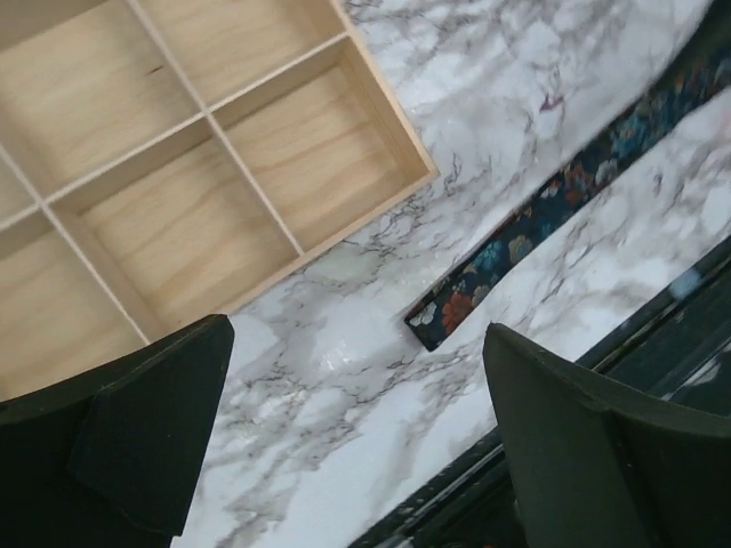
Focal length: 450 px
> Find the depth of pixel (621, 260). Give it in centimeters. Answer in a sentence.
Measured from the camera, pixel (621, 260) is 41.4 centimeters away.
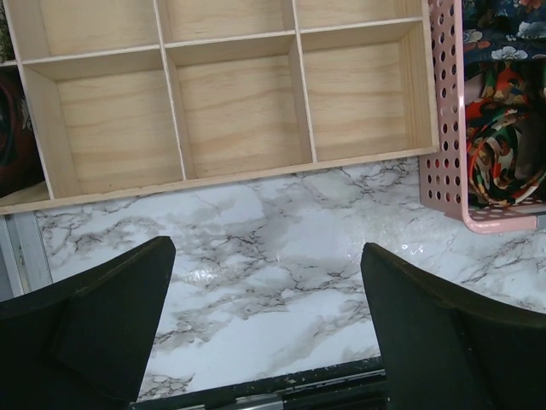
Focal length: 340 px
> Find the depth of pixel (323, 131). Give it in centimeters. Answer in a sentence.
Measured from the camera, pixel (323, 131) is 32.7 centimeters away.
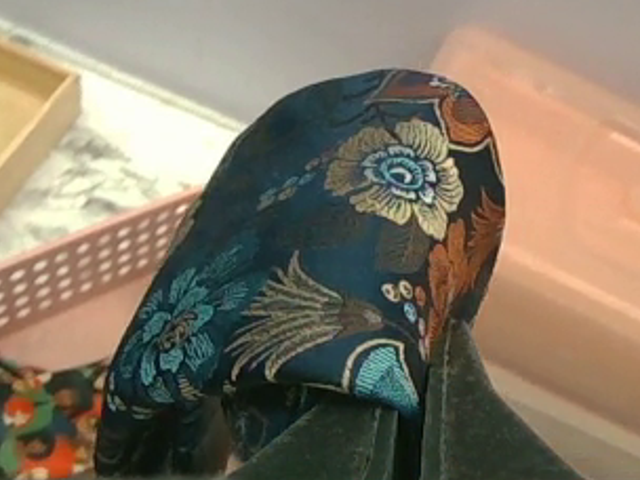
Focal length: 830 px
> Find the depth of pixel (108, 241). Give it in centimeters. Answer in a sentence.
Measured from the camera, pixel (108, 241) is 59.9 centimeters away.
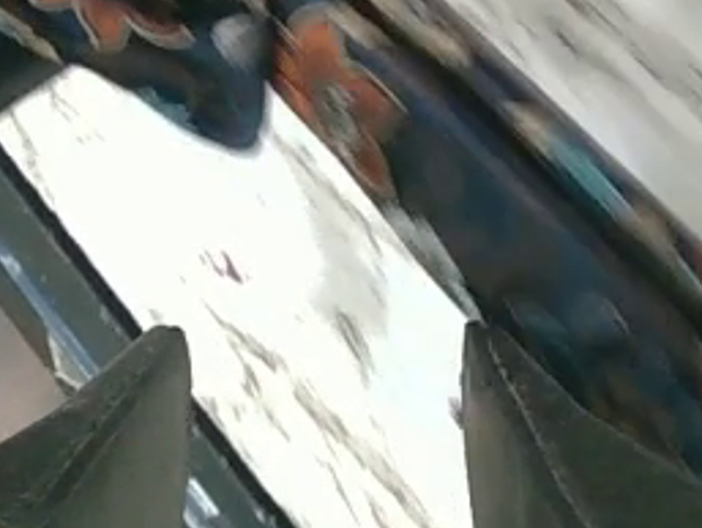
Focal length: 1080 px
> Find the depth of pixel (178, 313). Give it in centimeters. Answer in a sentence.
Measured from the camera, pixel (178, 313) is 31.3 centimeters away.
